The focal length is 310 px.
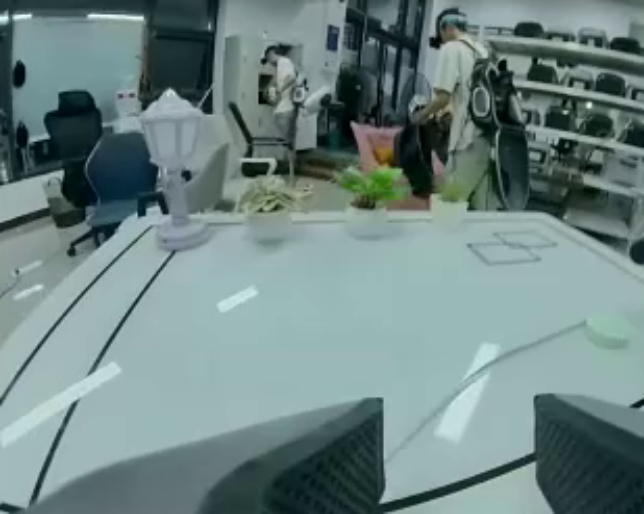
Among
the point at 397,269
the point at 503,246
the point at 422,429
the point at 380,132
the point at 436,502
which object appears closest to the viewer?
the point at 436,502

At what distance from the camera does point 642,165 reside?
75.52 inches

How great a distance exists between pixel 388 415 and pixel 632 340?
0.857ft

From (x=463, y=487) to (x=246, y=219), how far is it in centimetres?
38.3

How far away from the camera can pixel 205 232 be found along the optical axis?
471mm

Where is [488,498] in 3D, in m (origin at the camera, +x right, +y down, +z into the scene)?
(0.078, 0.138, 0.134)

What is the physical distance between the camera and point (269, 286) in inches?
14.21

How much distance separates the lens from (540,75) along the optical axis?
241.3 cm

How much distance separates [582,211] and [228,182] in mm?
3577

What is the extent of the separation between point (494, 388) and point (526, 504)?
92mm

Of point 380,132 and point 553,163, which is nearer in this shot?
point 380,132

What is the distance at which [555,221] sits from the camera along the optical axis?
1.741 feet

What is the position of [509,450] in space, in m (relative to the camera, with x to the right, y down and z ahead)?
(0.105, 0.127, 0.156)

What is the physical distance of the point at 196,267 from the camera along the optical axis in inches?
15.99

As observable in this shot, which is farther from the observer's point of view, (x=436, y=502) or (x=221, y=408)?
(x=221, y=408)

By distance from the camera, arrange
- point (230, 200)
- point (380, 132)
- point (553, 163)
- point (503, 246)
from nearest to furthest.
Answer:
1. point (503, 246)
2. point (230, 200)
3. point (380, 132)
4. point (553, 163)

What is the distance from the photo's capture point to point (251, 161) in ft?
8.25

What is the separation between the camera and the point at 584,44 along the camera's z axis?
195.9 centimetres

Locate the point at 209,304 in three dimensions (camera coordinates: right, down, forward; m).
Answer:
(-0.113, 0.047, 0.334)

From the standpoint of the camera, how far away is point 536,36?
89.58 inches

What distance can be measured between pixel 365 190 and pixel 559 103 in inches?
137.38

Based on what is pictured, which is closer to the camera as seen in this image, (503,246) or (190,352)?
(190,352)

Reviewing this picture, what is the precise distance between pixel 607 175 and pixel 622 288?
3214mm
